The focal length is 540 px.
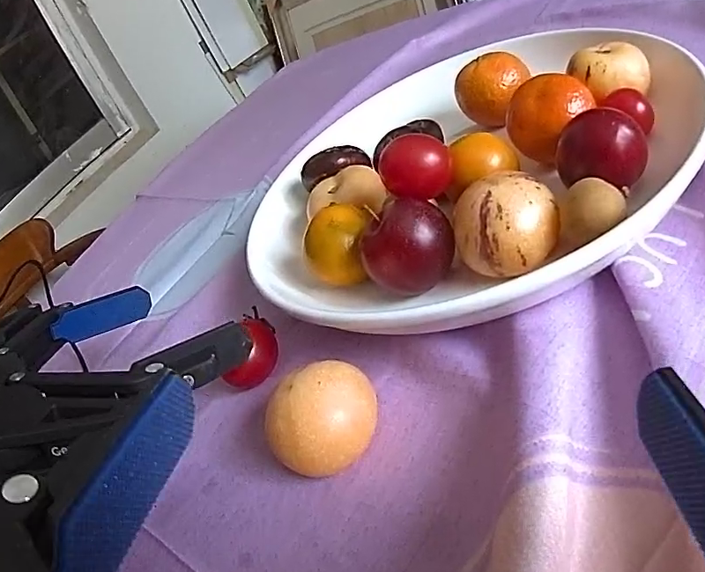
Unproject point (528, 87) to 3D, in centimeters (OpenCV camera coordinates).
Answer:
(8.4, -9.5, 23.8)

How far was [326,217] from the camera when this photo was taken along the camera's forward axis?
0.812 feet

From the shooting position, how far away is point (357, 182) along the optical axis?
27.7 centimetres

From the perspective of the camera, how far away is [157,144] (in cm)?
144.1

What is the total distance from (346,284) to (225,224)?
209mm

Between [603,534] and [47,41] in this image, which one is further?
[47,41]

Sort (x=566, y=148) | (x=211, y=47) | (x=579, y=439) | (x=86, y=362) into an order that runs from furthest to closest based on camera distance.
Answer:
(x=211, y=47) > (x=86, y=362) > (x=566, y=148) > (x=579, y=439)

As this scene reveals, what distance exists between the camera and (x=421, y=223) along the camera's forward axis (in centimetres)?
21.3

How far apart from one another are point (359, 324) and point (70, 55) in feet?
5.005

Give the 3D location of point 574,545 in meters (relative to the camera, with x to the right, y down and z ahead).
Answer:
(0.058, 0.073, 0.127)

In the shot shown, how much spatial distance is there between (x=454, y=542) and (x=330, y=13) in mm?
1551

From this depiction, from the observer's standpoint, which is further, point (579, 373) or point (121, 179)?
point (121, 179)

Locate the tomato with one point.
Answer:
[256,352]

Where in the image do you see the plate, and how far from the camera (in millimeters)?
(526, 290), 165 millimeters

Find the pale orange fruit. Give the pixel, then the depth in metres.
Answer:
(320,416), 0.184 metres

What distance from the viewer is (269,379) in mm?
256

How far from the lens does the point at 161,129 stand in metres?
1.465

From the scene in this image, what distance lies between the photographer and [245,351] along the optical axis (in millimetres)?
221

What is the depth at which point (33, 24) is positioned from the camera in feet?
4.018
